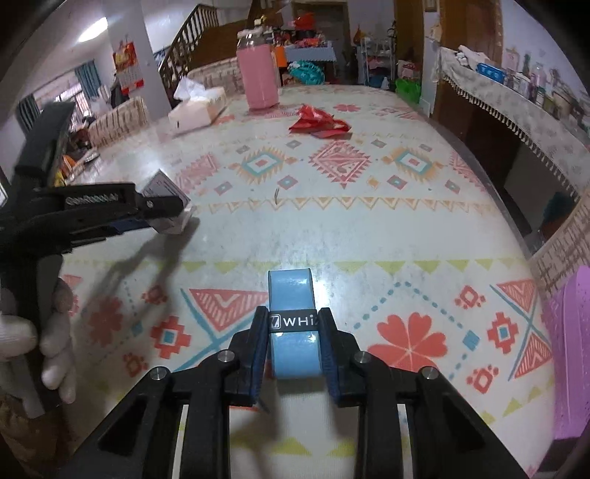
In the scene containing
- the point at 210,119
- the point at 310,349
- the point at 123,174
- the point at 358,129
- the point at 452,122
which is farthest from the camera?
the point at 452,122

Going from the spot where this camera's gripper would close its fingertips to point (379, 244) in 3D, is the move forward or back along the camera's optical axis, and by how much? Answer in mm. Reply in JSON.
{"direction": "forward", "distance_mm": 36}

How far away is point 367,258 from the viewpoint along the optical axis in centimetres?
15.9

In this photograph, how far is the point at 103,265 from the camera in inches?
7.64

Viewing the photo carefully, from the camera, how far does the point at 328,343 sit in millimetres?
91

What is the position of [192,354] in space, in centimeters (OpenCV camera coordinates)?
(-6.6, 6.7, 13.1)

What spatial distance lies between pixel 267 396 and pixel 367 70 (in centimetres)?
409.6

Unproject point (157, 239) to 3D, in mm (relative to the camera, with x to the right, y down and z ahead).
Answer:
(-136, -15, 202)

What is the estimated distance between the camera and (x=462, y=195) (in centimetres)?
18.9

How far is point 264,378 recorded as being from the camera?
0.390 ft

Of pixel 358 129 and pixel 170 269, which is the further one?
pixel 358 129

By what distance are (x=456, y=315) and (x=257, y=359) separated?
5.24 inches

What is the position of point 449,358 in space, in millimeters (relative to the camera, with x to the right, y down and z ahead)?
(100, 66, 106)

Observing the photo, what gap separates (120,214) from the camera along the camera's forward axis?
0.352 ft

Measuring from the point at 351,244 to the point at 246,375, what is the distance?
12.6 centimetres

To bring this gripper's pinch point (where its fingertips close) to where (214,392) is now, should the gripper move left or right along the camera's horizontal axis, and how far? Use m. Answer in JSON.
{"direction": "left", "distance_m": 0.025}

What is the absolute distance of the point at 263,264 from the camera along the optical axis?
16.8cm

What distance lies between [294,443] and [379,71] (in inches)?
163.88

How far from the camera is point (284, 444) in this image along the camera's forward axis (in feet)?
0.305

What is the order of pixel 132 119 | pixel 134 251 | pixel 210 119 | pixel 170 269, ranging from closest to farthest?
1. pixel 170 269
2. pixel 134 251
3. pixel 210 119
4. pixel 132 119

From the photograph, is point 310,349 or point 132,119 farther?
point 132,119

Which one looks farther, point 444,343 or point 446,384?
point 444,343

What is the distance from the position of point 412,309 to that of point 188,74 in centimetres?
111.7

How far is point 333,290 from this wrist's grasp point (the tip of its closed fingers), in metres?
0.035

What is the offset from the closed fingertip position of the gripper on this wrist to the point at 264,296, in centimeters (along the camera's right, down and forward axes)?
(-1.9, -0.8, 2.3)

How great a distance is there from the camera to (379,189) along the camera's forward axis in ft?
0.667

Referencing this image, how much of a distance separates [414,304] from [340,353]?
0.081 meters
